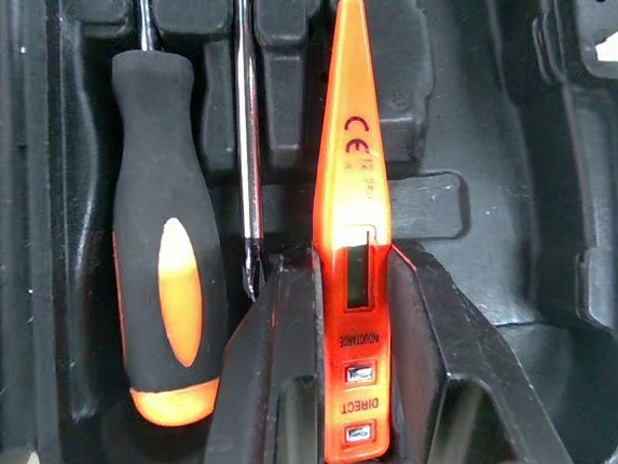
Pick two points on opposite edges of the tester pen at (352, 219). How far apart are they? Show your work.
Actual size ≈ 1.7 cm
Endpoints: (313, 221), (390, 219)
Apparent size = √((390 - 313)² + (221 - 219)²) = 77 px
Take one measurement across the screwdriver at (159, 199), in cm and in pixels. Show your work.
Actual size ≈ 2.0 cm
Endpoints: (115, 204), (208, 195)
Apparent size = √((208 - 115)² + (204 - 195)²) = 93 px
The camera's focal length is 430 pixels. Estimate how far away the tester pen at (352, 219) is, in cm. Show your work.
Depth = focal length × actual size / apparent size = 430 × 1.7 / 77 = 9.5 cm
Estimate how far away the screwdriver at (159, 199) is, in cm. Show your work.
Depth = focal length × actual size / apparent size = 430 × 2.0 / 93 = 9.2 cm
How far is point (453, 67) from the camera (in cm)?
12.4
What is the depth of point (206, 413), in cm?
9.1
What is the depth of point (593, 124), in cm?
11.1
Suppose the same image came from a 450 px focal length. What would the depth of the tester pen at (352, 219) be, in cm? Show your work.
Depth = focal length × actual size / apparent size = 450 × 1.7 / 77 = 9.9 cm
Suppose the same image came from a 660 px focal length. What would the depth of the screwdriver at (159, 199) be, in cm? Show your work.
Depth = focal length × actual size / apparent size = 660 × 2.0 / 93 = 14.2 cm
